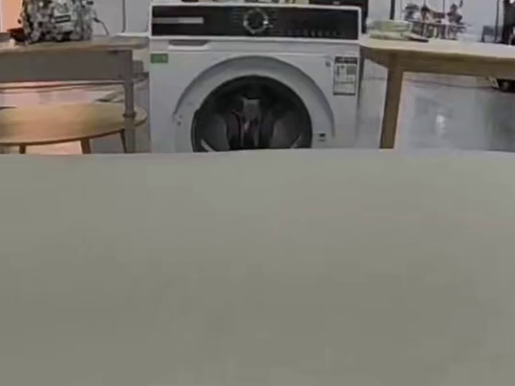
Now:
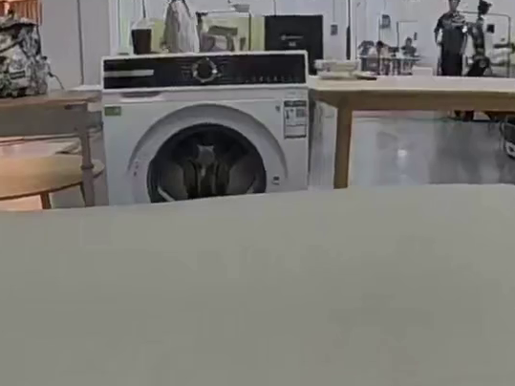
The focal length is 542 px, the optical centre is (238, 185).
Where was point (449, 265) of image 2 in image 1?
[504, 234]
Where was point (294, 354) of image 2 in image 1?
[349, 316]
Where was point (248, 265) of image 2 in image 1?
[299, 221]
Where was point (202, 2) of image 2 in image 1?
out of view
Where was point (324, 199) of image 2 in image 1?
[374, 158]
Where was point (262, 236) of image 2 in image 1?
[312, 192]
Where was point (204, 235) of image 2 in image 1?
[253, 188]
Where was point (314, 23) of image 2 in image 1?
out of view
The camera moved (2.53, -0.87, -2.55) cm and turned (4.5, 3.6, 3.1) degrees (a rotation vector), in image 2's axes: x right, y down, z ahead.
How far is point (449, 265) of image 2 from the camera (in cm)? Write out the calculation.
Same point in image 1: (504, 234)
Lens distortion: too large to triangulate
Estimated depth ≈ 69.3 cm
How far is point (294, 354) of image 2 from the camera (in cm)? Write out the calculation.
Same point in image 1: (349, 316)
Lens distortion: too large to triangulate
Estimated depth ≈ 50.4 cm
